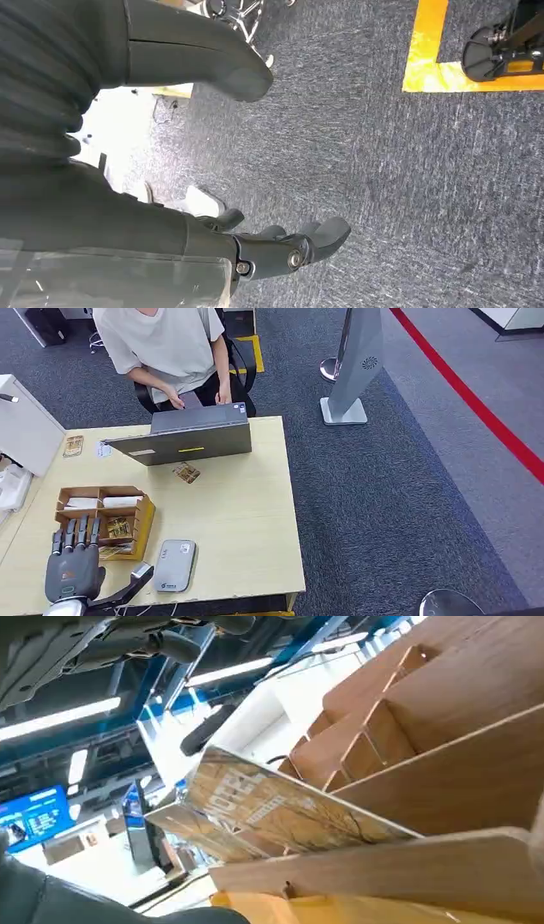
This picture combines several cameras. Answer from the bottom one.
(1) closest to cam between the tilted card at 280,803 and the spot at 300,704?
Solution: tilted card at 280,803
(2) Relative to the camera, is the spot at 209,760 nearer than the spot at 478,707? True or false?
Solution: True
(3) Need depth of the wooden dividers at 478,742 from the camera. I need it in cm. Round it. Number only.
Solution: 10
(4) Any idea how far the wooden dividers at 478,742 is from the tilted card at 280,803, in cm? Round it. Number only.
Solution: 5
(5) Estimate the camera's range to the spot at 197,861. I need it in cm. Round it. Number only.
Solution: 90
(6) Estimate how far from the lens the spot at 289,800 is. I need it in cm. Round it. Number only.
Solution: 10
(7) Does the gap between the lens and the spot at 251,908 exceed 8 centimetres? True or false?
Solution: True
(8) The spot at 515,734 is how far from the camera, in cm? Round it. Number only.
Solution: 9
